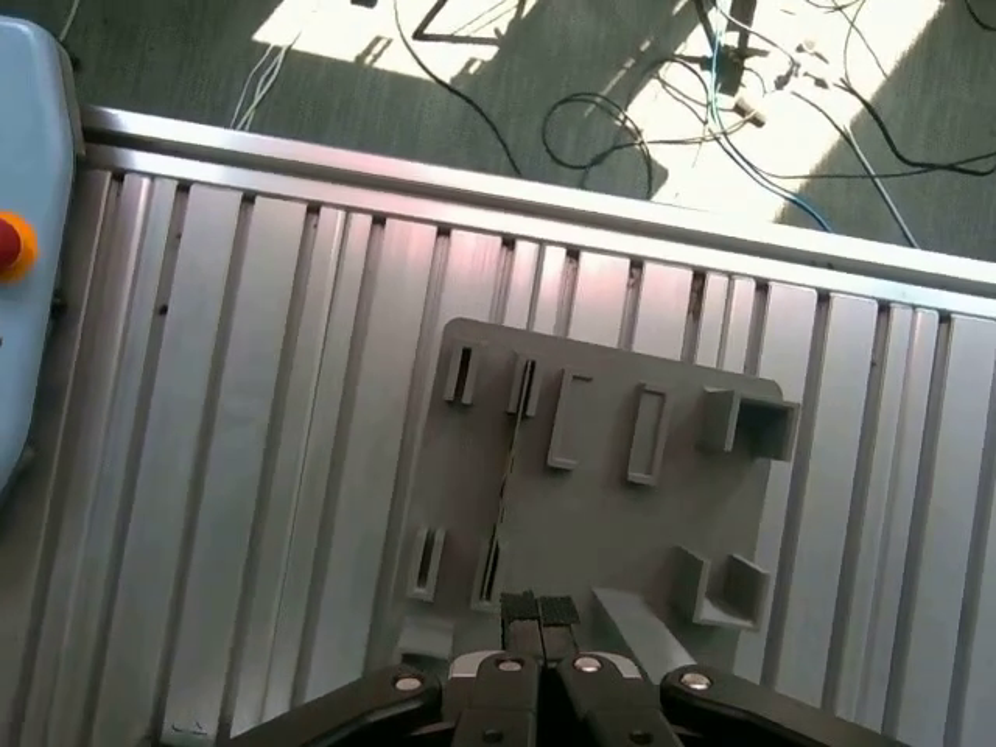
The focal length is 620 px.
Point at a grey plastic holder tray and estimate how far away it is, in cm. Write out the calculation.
Position in the image: (638, 481)
Edge pixels: (414, 486), (752, 553)
Apparent span = sqrt((752 - 414)**2 + (553 - 486)**2) = 345 px
Real span ~ 20.4 cm
Distance from the camera = focal length * real span / apparent span = 620 * 20.4 / 345 = 36.7 cm
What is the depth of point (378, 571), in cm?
36.5
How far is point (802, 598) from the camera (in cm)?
37.2
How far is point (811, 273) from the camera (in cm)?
37.9
